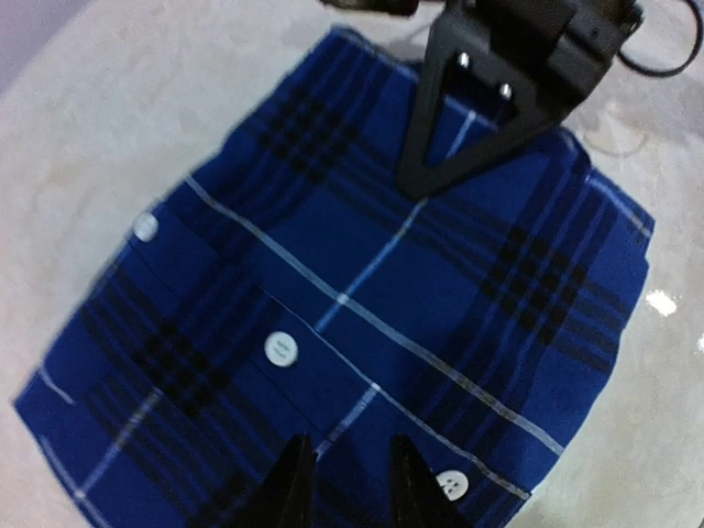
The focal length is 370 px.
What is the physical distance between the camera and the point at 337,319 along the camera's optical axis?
146 millimetres

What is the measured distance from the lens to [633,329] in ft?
0.521

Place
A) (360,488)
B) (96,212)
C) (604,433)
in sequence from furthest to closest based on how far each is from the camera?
(96,212), (604,433), (360,488)

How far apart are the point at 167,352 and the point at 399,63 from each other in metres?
0.167

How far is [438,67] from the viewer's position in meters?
0.127

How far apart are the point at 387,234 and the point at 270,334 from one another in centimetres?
6.3

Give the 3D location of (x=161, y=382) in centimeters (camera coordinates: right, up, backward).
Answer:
(-8.2, -5.4, -14.3)

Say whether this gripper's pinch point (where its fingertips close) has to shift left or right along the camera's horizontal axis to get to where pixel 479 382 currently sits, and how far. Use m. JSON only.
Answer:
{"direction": "right", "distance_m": 0.050}

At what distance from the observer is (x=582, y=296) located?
0.442ft

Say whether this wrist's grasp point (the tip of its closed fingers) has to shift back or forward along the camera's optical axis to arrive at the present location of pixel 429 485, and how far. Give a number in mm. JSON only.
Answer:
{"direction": "back", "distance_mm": 26}

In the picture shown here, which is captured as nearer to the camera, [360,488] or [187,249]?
[360,488]

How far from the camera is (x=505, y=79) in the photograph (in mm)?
116

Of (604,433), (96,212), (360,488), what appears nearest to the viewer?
(360,488)

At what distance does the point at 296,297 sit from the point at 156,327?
0.215ft

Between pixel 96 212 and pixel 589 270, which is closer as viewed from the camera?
pixel 589 270

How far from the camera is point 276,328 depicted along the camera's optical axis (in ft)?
0.480

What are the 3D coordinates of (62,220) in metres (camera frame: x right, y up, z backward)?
(-0.195, 0.026, -0.202)

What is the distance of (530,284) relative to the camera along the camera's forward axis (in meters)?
0.140

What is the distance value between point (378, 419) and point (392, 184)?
9.6cm

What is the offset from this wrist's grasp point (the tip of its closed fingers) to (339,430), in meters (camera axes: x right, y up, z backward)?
(-0.004, -0.013, -0.040)

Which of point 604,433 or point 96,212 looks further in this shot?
point 96,212

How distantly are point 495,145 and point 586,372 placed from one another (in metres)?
0.098

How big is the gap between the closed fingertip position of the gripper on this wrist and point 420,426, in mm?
47

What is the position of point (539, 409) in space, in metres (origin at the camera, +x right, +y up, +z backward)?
(0.074, -0.059, -0.125)

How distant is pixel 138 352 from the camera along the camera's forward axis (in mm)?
147

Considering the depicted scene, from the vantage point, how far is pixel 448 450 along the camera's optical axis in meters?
0.126

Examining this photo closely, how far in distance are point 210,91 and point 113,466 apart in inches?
8.85
